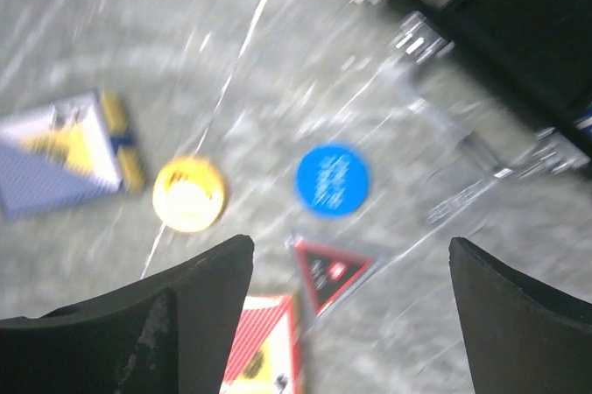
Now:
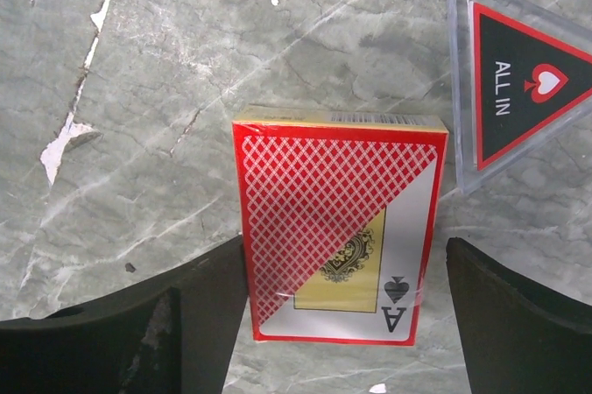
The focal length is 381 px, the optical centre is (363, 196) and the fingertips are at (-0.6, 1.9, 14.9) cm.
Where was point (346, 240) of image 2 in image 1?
[250, 357]
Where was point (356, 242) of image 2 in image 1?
[255, 359]
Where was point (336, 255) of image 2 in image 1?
[247, 365]
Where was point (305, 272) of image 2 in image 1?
[234, 374]
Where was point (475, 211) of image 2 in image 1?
[328, 337]
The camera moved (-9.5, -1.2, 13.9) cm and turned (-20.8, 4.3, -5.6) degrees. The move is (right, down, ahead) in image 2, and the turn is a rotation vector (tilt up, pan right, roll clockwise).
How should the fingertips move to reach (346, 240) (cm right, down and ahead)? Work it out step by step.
Match in image 1: (250, 357)
Lens distortion: small
Without the rotation = (250, 357) rotated by (20.8, -4.3, 5.6) degrees = (220, 200)
Disparity in x = 220 - 346 = -126 px
Pixels from centre = 220 - 363 = -143 px
Depth = (focal length * move right - pixels from centre * move ahead) / disparity = (381 * (-9.5) - (-143) * 13.9) / (-126) = (-3619.5 - (-1987.7)) / (-126) = -1631.8 / (-126) = 13.0 cm
Right of the camera = (x - centre x) * depth / focal length = (346 - 363) * 13.0 / 381 = -0.6 cm
Down from the camera = (y - centre y) * depth / focal length = (240 - 196) * 13.0 / 381 = 1.5 cm
Offset = (right, down, depth) - fingertips = (-0.6, 1.5, 13.0) - (-0.6, 1.9, 14.9) = (0.0, -0.4, -1.9) cm
Is that point where the fingertips would close? maybe
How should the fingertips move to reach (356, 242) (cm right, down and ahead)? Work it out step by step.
Match in image 1: (255, 359)
Lens distortion: small
Without the rotation = (255, 359) rotated by (20.8, -4.3, 5.6) degrees = (225, 202)
Disparity in x = 225 - 356 = -131 px
Pixels from centre = 225 - 363 = -138 px
Depth = (focal length * move right - pixels from centre * move ahead) / disparity = (381 * (-9.5) - (-138) * 13.9) / (-131) = (-3619.5 - (-1918.2)) / (-131) = -1701.3 / (-131) = 13.0 cm
Right of the camera = (x - centre x) * depth / focal length = (356 - 363) * 13.0 / 381 = -0.2 cm
Down from the camera = (y - centre y) * depth / focal length = (242 - 196) * 13.0 / 381 = 1.6 cm
Offset = (right, down, depth) - fingertips = (-0.2, 1.6, 13.0) - (-0.6, 1.9, 14.9) = (0.4, -0.3, -1.9) cm
Is that point where the fingertips would close? maybe
